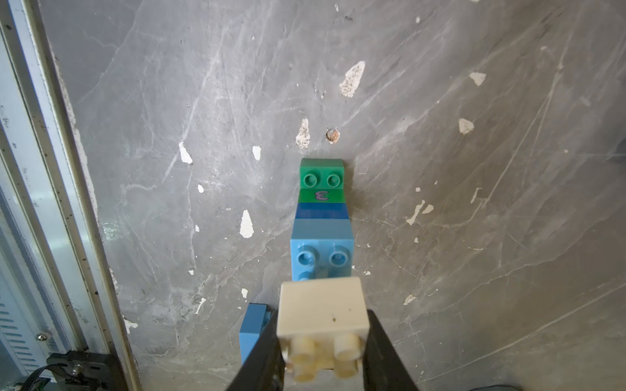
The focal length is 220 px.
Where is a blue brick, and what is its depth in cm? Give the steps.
Pixel: (322, 238)
Edge pixels: (290, 249), (353, 249)
Apparent span = 353 − 290 = 63 px
True span ≈ 3.2 cm
Distance = focal length × true span ÷ apparent span = 220 × 3.2 ÷ 63 = 11.2 cm
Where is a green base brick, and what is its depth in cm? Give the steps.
Pixel: (320, 171)
Edge pixels: (299, 173), (343, 173)
Apparent span = 343 − 299 = 44 px
True span ≈ 3.2 cm
Distance = focal length × true span ÷ apparent span = 220 × 3.2 ÷ 44 = 16.0 cm
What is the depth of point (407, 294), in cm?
23.2
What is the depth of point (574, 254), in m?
0.21
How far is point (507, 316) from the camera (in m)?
0.25
